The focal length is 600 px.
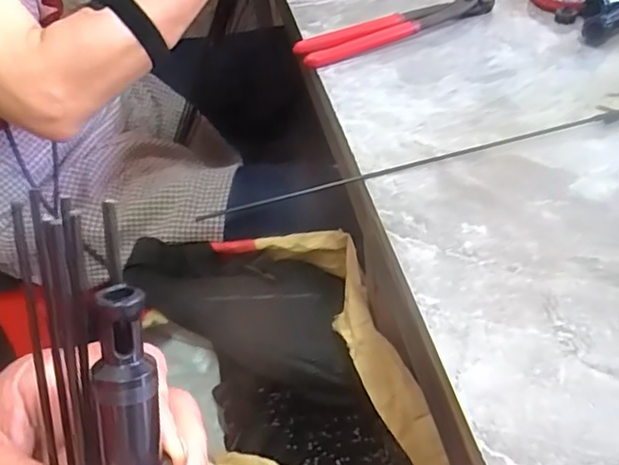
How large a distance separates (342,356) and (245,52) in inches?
19.55

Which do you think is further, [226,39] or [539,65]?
[226,39]

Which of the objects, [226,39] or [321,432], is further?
[226,39]

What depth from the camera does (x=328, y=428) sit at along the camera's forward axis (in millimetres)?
601

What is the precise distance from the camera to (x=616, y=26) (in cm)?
53.5

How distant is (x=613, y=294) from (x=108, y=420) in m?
0.275

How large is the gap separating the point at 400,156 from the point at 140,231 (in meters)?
0.338

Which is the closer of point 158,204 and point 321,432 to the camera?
point 321,432

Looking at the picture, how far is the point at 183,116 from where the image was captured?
87.3 cm

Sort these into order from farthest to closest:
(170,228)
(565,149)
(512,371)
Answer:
(170,228), (565,149), (512,371)

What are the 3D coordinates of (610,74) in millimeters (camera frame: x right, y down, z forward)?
(249, -131, 494)

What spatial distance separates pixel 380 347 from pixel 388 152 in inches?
6.99

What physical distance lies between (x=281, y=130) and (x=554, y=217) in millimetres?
602

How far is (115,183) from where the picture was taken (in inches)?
26.94

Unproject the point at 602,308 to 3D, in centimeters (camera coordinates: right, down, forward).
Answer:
(16.0, 4.1, 32.5)

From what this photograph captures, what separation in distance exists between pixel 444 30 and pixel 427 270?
0.319 metres

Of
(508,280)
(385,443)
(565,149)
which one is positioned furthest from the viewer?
(385,443)

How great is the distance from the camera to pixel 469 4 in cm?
58.1

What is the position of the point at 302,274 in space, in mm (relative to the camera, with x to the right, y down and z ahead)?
(-7, 46, 661)

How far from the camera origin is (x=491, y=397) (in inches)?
11.48

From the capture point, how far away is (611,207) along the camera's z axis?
381 mm

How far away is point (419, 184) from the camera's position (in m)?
0.414

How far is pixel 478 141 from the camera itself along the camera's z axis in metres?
0.442
